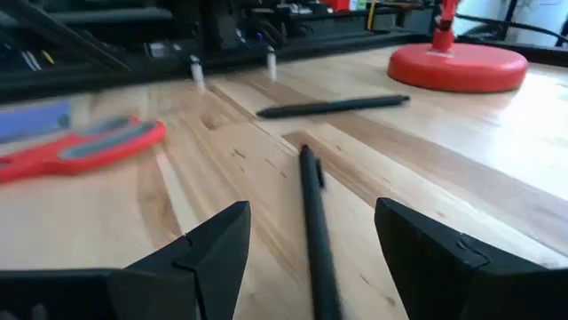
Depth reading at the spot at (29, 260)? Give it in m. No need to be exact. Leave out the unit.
0.12

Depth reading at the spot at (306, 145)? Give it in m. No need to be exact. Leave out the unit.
0.19

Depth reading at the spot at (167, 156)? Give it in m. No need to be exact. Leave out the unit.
0.19

